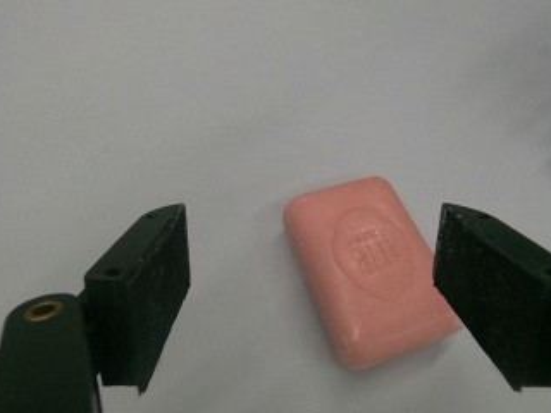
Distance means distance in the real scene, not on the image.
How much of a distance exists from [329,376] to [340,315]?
0.102 feet

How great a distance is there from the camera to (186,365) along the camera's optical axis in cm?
15.5

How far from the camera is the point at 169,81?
0.804ft

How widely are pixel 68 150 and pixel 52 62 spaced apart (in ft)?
0.273

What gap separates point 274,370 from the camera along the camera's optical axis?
15.5 centimetres

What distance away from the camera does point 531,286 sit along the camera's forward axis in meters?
0.068

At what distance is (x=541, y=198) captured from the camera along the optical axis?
0.205m

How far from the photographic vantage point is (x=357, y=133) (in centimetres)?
22.6

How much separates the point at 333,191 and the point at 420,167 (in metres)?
0.073

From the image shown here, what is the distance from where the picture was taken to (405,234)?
0.159 m

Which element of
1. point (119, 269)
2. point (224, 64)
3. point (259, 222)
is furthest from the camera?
point (224, 64)

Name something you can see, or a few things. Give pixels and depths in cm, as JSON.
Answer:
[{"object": "soap", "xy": [369, 265], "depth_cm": 15.1}]

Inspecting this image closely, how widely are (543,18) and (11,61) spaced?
1.303ft

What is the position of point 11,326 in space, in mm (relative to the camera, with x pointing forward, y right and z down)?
(62, -45, 20)

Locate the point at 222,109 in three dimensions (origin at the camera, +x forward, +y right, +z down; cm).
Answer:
(23.4, -3.3, -6.1)

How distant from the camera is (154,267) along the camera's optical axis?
77mm

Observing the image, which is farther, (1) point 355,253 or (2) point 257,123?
(2) point 257,123

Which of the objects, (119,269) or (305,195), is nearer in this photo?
(119,269)
